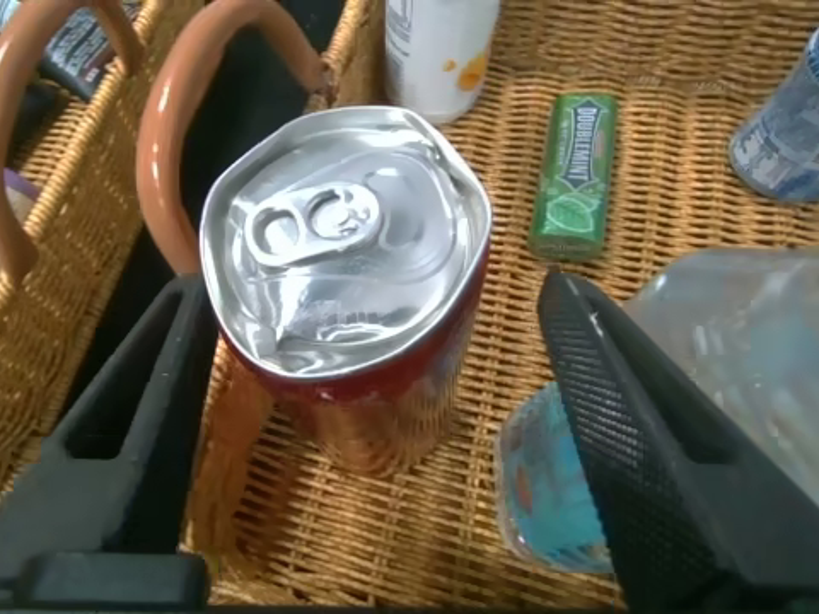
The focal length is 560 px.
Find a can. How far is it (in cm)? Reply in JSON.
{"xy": [437, 28], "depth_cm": 23.8}
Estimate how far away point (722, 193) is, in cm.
26.5
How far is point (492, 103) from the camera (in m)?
0.30
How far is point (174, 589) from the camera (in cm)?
6.3
